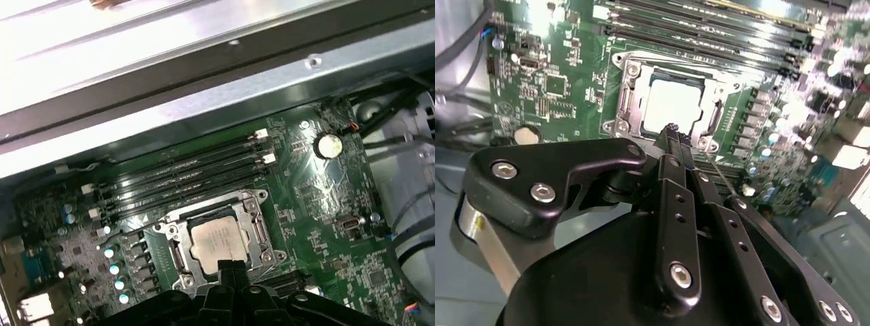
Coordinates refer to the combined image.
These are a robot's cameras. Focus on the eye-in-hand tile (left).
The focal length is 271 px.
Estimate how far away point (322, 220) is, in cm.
23.2
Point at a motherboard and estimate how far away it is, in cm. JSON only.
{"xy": [319, 204], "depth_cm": 23.2}
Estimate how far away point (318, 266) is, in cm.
23.3
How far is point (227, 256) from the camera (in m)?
0.225
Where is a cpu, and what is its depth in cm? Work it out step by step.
Position in the image: (216, 239)
Opposite edges: (191, 254), (241, 236)
Apparent span = √((241 - 191)² + (254 - 236)²) = 53 px
Physical span ≈ 4.5 cm
Distance from the camera = focal length × physical span / apparent span = 271 × 4.5 / 53 = 23.0 cm
